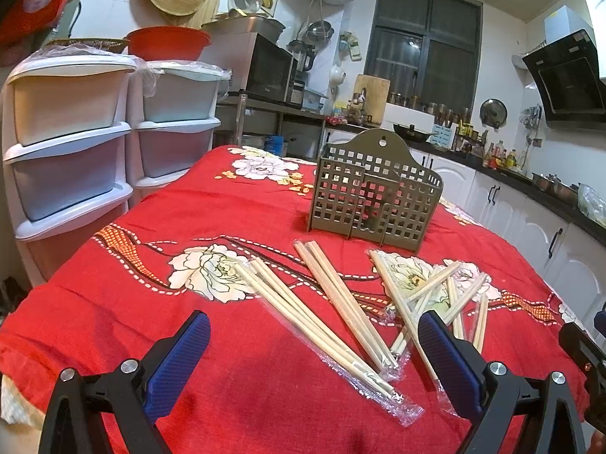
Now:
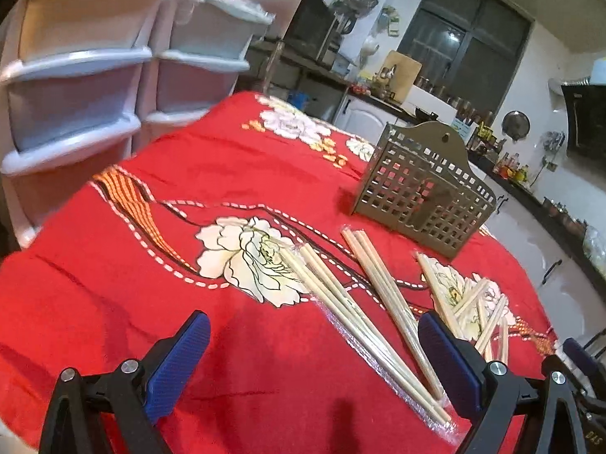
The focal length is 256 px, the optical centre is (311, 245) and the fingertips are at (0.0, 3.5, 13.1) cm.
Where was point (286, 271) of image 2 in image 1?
[237, 279]
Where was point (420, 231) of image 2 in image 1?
[376, 231]
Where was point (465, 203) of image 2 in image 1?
[412, 194]
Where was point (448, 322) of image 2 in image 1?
[397, 303]
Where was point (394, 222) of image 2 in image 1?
[348, 229]
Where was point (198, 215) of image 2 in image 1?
[171, 248]
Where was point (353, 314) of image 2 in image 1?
[292, 305]
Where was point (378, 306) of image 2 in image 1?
[321, 298]
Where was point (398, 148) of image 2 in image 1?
[331, 162]
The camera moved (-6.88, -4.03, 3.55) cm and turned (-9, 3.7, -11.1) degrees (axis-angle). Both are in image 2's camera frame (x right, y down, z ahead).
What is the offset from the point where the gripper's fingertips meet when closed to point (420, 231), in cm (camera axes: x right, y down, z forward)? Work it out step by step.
Same point in image 1: (376, 231)
Lens distortion: too large to triangulate
Estimated depth ≈ 32.0 cm
Right of the camera ≈ 14.6 cm
Down from the camera ≈ -1.8 cm
From the fingertips = (right, down, depth) - fingertips = (14.6, -1.8, 32.0) - (0.0, 3.5, 13.1) = (14.6, -5.3, 18.9) cm
Between the fingers? no
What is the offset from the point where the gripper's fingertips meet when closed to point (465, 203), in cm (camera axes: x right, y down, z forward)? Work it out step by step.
Same point in image 1: (412, 194)
Lens distortion: too large to triangulate
Estimated depth ≈ 28.6 cm
Right of the camera ≈ 20.0 cm
Down from the camera ≈ -5.4 cm
From the fingertips = (right, down, depth) - fingertips = (20.0, -5.4, 28.6) - (0.0, 3.5, 13.1) = (20.0, -8.9, 15.5) cm
Between the fingers? no
